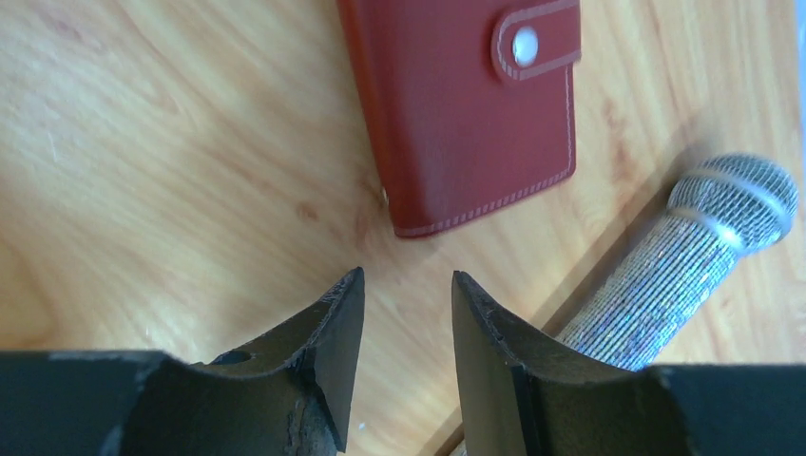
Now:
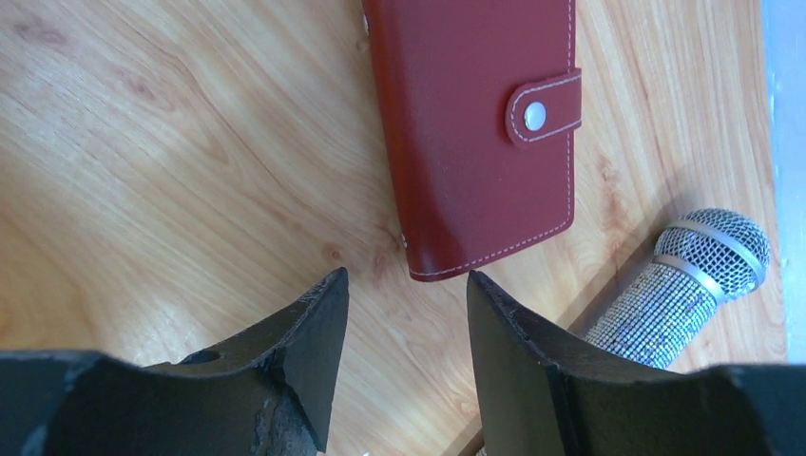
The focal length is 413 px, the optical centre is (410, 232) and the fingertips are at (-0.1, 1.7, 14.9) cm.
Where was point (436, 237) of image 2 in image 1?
[421, 192]
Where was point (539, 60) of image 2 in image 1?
out of view
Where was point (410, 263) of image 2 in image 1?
[394, 222]
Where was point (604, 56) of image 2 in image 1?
out of view
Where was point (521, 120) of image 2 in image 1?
[509, 51]
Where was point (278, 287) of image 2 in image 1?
[251, 252]
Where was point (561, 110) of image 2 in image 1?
[555, 39]
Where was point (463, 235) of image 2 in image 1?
[451, 188]
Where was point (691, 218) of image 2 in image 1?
[709, 165]
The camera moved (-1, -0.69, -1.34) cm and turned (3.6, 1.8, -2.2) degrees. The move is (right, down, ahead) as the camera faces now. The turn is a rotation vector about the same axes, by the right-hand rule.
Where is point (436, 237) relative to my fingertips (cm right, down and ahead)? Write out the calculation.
In image 1: (421, 192)
Lens distortion: small
Corrected for the turn = (421, 192) rotated by (-3.6, -1.8, 2.2) degrees = (409, 218)
Disparity in x = 409 - 436 = -27 px
Pixels from centre = 409 - 410 = -1 px
Depth = (focal length * move right - pixels from centre * move ahead) / disparity = (413 * (-1) - (-1) * (-1.34)) / (-27) = (-413 - 1.34) / (-27) = -414.34 / (-27) = 15.3 cm
Right of the camera = (x - centre x) * depth / focal length = (436 - 410) * 15.3 / 413 = 1.0 cm
Down from the camera = (y - centre y) * depth / focal length = (237 - 232) * 15.3 / 413 = 0.2 cm
Offset = (right, down, depth) - fingertips = (1.0, 0.2, 15.3) - (-0.1, 1.7, 14.9) = (1.1, -1.5, 0.4) cm
If I closed now, would that point be between the fingertips? maybe
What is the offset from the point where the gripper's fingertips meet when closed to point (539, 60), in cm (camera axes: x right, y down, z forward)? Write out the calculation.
In image 1: out of view, so can't triangulate
Depth by eye ≈ 13.6 cm
Right of the camera = (x - centre x) * depth / focal length = (539 - 410) * 13.6 / 413 = 4.2 cm
Down from the camera = (y - centre y) * depth / focal length = (60 - 232) * 13.6 / 413 = -5.7 cm
Offset = (right, down, depth) - fingertips = (4.2, -5.7, 13.6) - (-0.1, 1.7, 14.9) = (4.3, -7.4, -1.3) cm
If I closed now, would that point be between the fingertips? no
